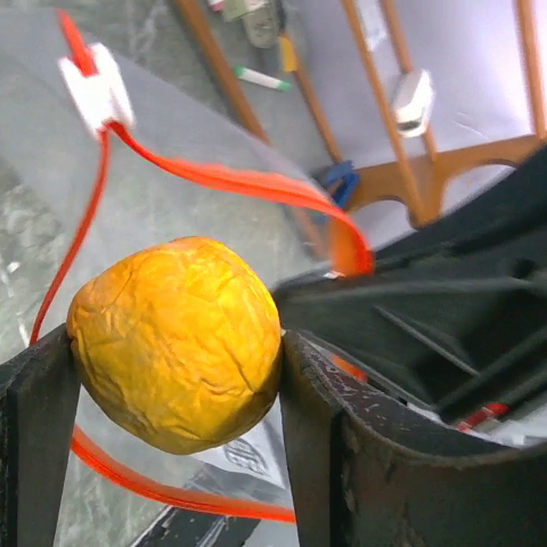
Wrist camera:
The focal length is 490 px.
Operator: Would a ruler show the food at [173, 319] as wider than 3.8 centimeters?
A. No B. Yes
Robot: B
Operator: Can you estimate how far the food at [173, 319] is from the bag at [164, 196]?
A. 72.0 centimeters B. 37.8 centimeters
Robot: B
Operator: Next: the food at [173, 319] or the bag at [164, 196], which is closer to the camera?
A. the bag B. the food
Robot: B
